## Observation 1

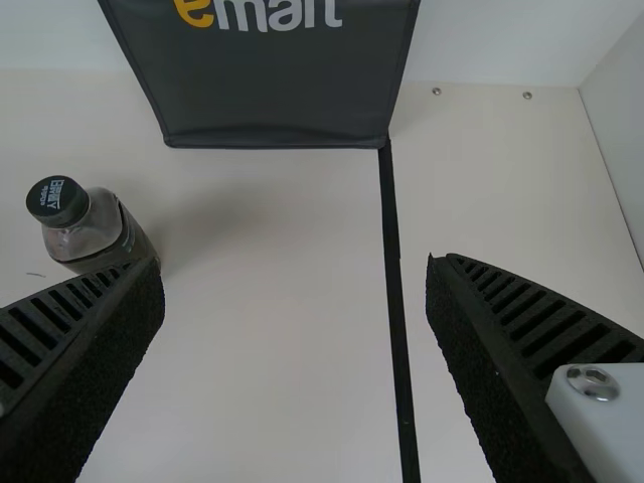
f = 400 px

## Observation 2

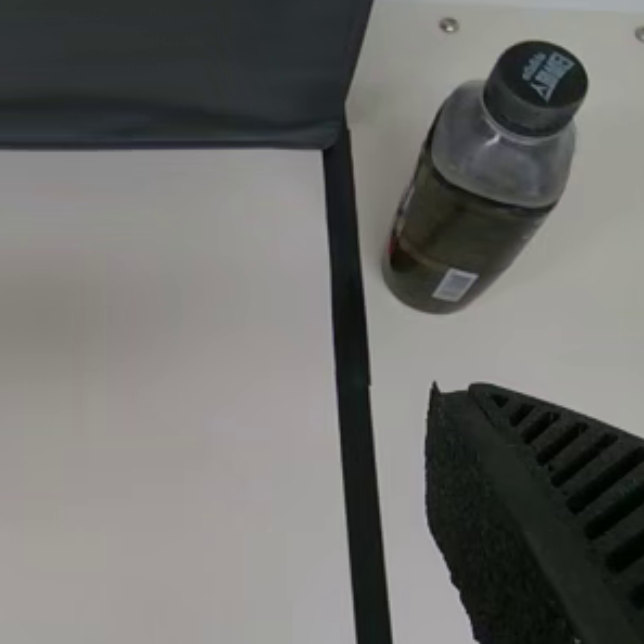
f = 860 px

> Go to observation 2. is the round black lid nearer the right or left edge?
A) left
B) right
B) right
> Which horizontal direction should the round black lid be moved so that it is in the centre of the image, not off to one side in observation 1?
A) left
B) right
B) right
